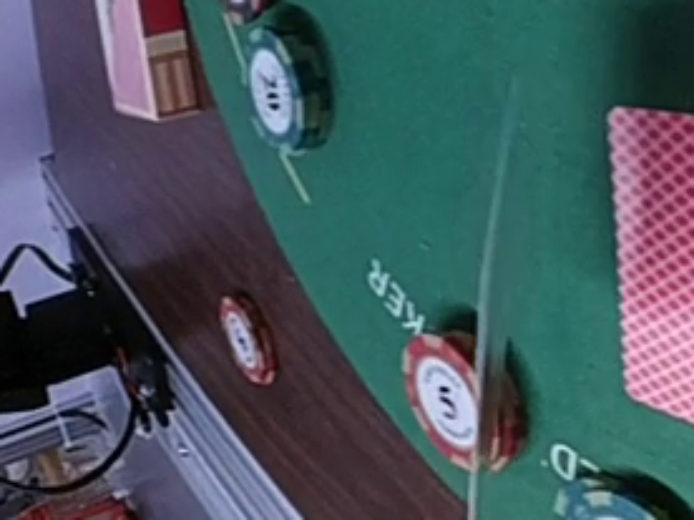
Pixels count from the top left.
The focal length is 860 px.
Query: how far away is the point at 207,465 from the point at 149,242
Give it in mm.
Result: They're about 147 mm apart.
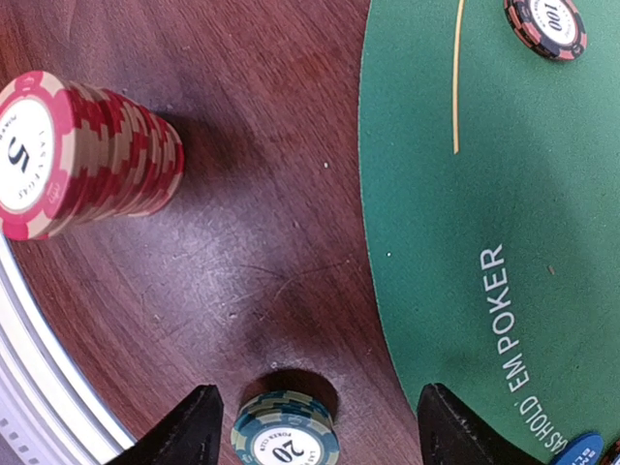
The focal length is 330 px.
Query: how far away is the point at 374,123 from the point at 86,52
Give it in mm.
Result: They're about 130 mm apart.
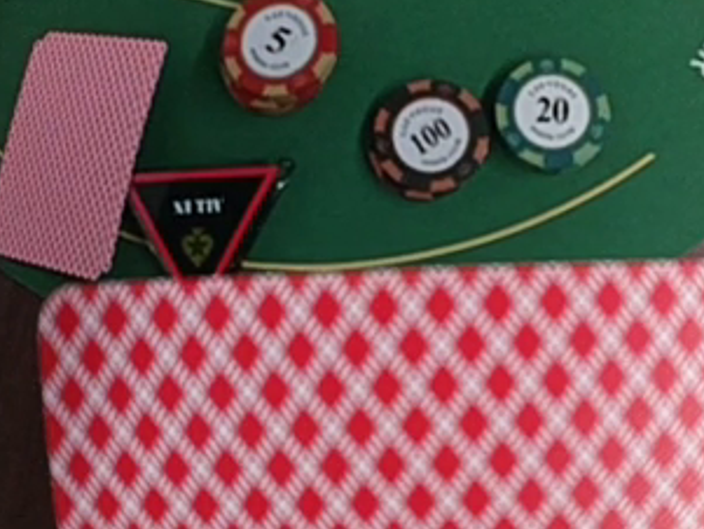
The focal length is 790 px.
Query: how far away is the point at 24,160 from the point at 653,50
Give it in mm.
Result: They're about 248 mm apart.
